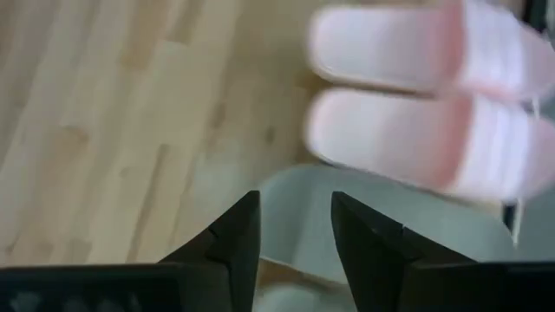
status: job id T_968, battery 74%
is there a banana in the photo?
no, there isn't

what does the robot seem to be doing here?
it looks like it's picking up or arranging slippers.

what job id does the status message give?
the job id is T_968.

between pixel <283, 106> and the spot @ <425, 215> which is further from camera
Pixel <283, 106>

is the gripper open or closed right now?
it's open

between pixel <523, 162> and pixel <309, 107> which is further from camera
Pixel <309, 107>

